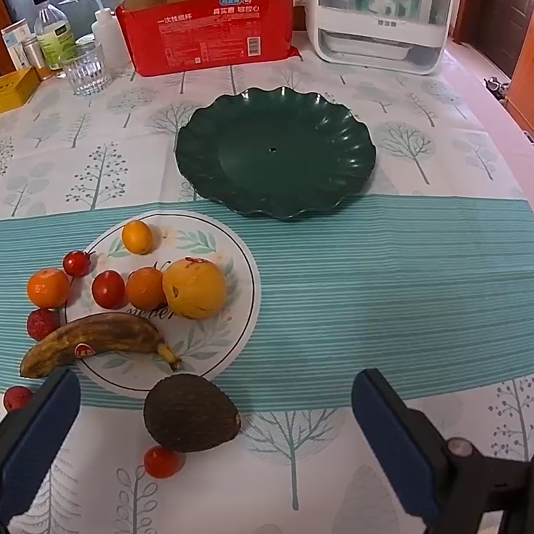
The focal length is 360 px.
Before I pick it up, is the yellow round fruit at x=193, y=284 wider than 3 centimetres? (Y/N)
Y

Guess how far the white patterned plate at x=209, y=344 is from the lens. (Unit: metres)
0.312 metres

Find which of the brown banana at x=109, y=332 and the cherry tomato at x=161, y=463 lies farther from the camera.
the brown banana

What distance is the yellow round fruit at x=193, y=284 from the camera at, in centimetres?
28.9 centimetres

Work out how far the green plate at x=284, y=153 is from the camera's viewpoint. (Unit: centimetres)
41.4 centimetres

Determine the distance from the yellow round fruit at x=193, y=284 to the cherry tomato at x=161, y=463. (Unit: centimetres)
14.6 centimetres

